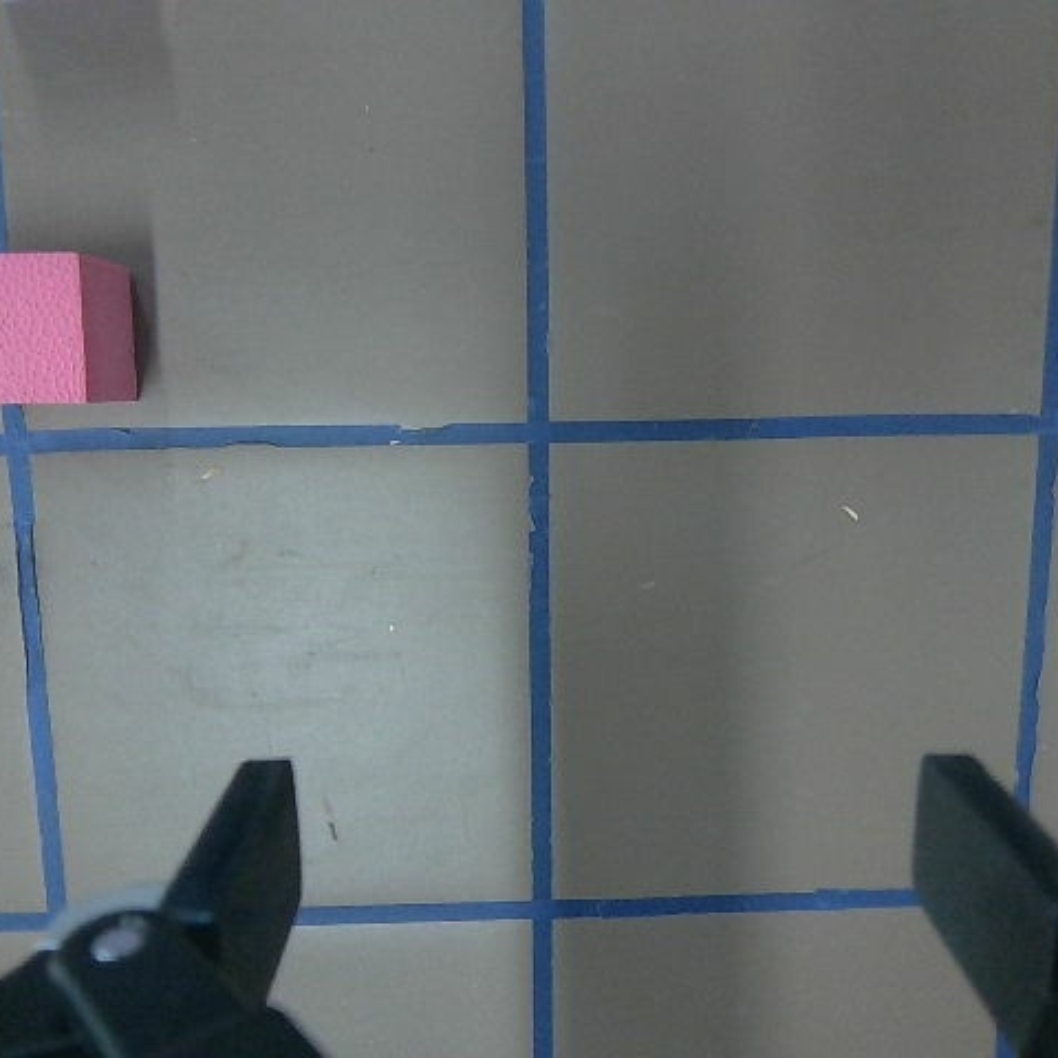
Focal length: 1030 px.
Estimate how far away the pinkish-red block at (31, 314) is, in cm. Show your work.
Actual size ~ 5.9 cm
Endpoints: (31, 252), (31, 404)
Size in pixels = 404 - 252 = 152 px
Depth = focal length * actual size / size in pixels = 1030 * 5.9 / 152 = 40.0 cm
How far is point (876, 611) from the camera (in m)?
0.496
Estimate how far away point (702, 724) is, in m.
0.503
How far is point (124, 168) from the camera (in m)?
0.455
